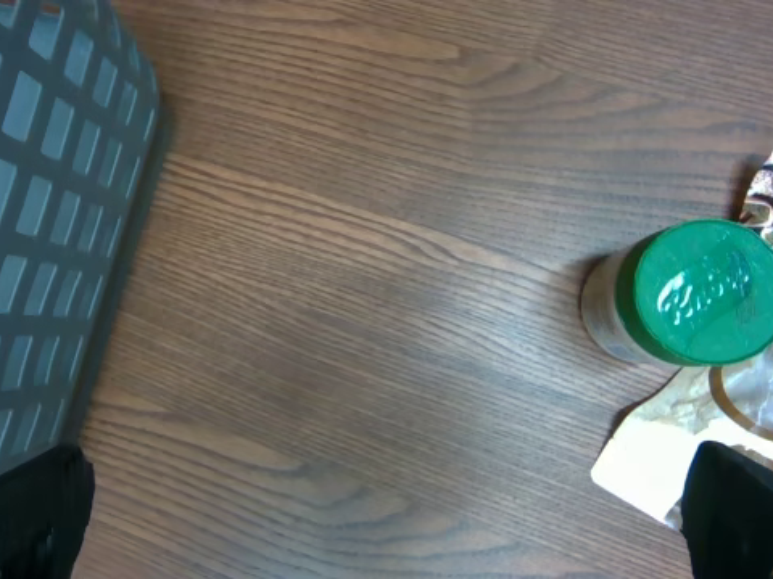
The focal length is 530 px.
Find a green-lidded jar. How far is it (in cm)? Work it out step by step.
Pixel: (685, 299)
Opposite edges: (686, 224), (686, 364)
Size in pixels = 364 - 224 = 140 px
True size ≈ 6.2 cm
Distance from the camera = focal length × true size / size in pixels = 530 × 6.2 / 140 = 23.5 cm
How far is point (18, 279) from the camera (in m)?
0.228
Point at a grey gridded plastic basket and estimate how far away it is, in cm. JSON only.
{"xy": [8, 126], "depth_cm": 20.2}
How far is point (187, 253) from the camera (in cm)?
34.4
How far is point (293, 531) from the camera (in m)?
0.316
